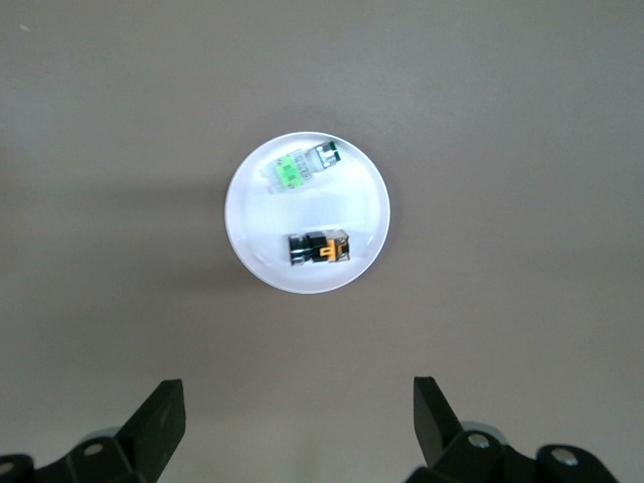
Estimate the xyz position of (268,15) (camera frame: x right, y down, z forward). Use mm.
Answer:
(-58, -235, 399)

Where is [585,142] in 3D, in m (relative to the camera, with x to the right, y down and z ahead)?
(0.298, -0.115, 0.440)

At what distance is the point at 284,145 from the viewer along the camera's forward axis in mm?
423

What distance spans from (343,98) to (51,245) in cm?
37.9

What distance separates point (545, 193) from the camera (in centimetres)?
45.5

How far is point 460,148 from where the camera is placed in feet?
1.440

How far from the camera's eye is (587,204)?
1.507 feet

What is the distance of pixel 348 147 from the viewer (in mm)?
421

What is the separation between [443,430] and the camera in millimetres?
113

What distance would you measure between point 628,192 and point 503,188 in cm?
15.1

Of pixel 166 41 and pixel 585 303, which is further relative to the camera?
pixel 585 303

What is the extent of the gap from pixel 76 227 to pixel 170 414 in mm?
399

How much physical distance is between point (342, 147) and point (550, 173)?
24.6 centimetres

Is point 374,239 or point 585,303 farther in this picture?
point 585,303

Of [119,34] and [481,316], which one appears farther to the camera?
[481,316]

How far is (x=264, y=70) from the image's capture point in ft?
1.355

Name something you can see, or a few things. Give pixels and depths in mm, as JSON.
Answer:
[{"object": "small white plate", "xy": [252, 216], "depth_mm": 451}, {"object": "green-and-grey switch", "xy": [300, 168], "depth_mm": 411}, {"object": "orange switch", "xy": [318, 248], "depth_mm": 426}]

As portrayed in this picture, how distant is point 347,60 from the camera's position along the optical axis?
41.2 cm
